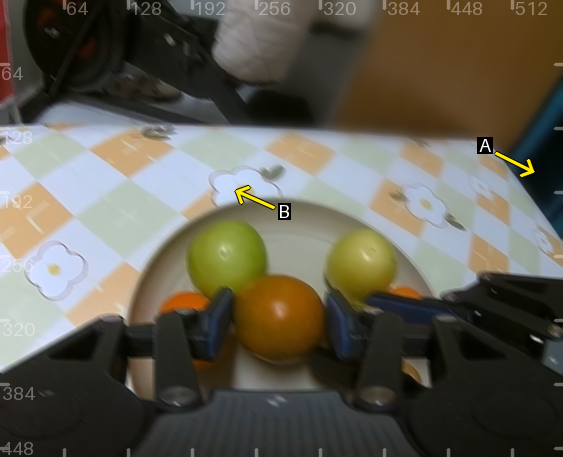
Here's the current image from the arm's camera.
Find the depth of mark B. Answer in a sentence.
The camera sees mark B at a depth of 0.27 meters.
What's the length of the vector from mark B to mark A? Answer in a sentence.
A straight line from mark B to mark A would be 0.54 meters long.
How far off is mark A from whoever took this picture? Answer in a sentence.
By my estimate, mark A is 0.48 meters from the camera.
